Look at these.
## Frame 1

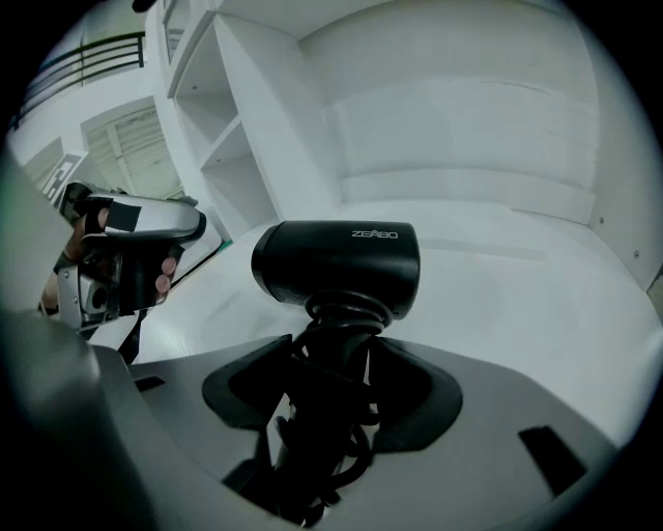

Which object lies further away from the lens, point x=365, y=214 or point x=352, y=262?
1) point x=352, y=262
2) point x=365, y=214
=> 2
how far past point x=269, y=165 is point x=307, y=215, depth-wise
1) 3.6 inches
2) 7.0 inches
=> 1
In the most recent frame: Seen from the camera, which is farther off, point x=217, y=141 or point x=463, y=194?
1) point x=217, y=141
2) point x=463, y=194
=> 2
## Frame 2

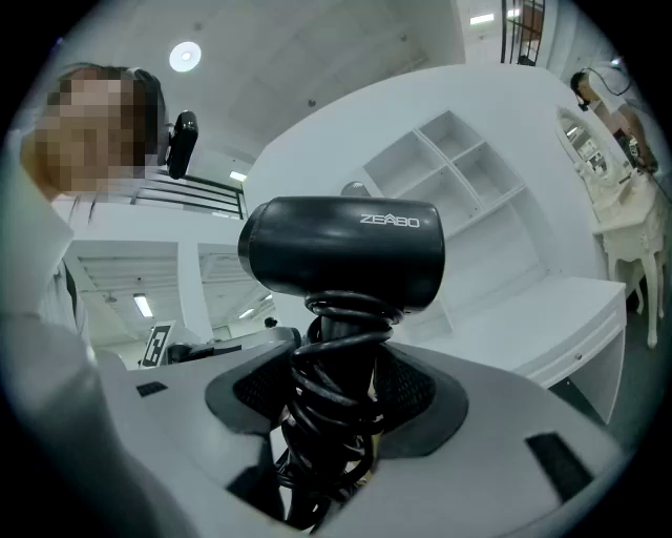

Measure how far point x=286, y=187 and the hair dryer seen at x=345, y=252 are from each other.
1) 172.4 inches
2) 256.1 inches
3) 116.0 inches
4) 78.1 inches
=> 4
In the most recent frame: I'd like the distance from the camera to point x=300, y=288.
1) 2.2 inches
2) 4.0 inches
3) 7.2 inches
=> 2
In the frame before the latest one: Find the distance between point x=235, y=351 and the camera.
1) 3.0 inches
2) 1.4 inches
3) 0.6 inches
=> 1
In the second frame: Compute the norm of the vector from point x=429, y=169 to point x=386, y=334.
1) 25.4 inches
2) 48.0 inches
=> 2
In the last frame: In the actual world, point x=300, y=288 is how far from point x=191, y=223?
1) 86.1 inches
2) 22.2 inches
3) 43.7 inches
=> 1
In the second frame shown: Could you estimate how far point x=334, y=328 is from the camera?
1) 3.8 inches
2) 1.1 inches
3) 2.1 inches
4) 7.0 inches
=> 1
